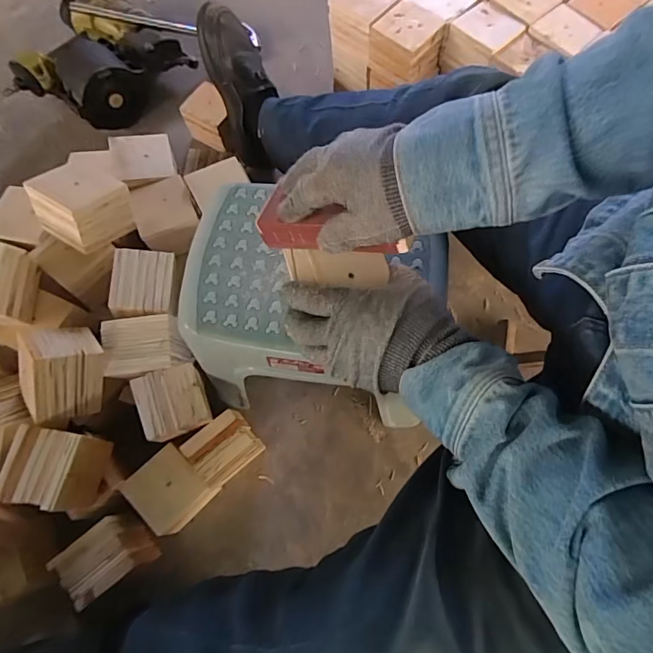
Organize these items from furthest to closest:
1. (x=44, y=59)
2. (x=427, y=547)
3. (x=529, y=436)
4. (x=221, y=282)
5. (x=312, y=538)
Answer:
(x=44, y=59) > (x=312, y=538) > (x=221, y=282) > (x=427, y=547) > (x=529, y=436)

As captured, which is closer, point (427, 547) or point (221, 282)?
point (427, 547)

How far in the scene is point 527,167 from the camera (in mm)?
289

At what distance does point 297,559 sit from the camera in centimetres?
71.5

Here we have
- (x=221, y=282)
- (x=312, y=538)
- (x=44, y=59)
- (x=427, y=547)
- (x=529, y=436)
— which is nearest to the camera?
(x=529, y=436)

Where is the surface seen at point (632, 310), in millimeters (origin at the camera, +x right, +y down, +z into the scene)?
(158, -8, 219)

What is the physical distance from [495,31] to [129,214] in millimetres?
671

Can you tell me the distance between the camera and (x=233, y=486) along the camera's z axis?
2.501ft

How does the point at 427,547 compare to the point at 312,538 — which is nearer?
the point at 427,547

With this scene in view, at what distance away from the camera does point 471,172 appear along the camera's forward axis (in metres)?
0.30

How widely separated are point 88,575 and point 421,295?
0.62m

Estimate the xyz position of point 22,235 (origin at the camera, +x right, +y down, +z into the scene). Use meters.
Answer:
(-0.480, -0.144, 0.760)

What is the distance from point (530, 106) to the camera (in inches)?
11.11

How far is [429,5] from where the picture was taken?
2.555 ft

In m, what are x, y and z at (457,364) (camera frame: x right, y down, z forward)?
(0.103, 0.030, 0.340)

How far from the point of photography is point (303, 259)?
0.45 metres

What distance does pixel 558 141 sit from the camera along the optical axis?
27.5 centimetres

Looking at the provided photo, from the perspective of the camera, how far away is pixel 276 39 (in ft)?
3.57

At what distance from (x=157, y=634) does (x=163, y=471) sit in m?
0.23

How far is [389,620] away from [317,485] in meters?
0.47

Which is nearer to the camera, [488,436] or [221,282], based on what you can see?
[488,436]

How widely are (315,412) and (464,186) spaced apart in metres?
0.55

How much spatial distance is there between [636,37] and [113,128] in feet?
3.32
